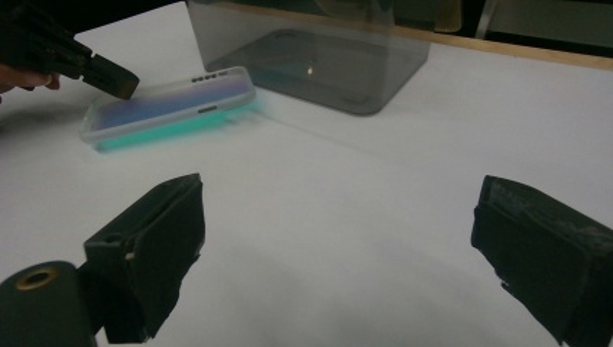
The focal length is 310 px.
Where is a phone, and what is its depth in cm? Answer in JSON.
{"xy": [177, 101], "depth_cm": 28.9}
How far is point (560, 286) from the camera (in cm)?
6.4
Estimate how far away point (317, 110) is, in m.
0.29
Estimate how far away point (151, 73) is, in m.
0.38
